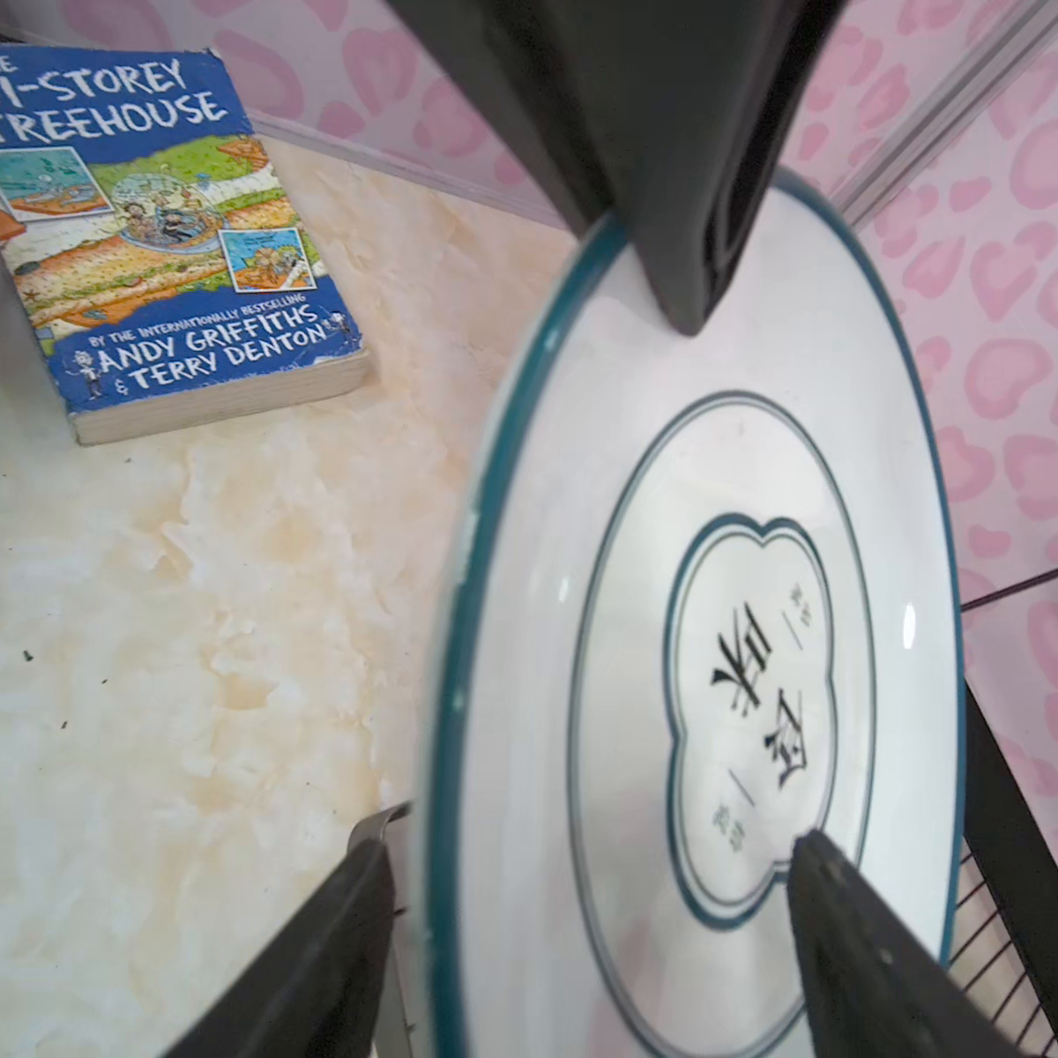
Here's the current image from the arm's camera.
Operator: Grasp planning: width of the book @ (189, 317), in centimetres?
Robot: 13.7 centimetres
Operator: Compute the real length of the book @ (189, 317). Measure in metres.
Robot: 0.201 metres
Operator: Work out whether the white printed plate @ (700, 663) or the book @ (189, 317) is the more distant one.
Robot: the book
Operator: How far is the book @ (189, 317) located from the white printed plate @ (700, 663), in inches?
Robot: 11.5 inches
